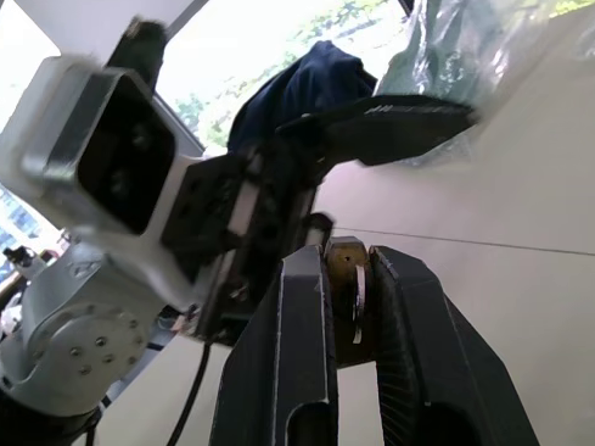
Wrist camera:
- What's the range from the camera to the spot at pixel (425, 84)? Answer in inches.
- 20 in.
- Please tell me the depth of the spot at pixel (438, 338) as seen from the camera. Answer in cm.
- 7 cm.
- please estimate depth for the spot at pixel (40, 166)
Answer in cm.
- 13 cm.
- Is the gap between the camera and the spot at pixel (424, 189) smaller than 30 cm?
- No.
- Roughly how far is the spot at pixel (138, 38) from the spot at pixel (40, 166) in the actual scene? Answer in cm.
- 6 cm.
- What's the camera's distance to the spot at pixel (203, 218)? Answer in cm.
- 16 cm.
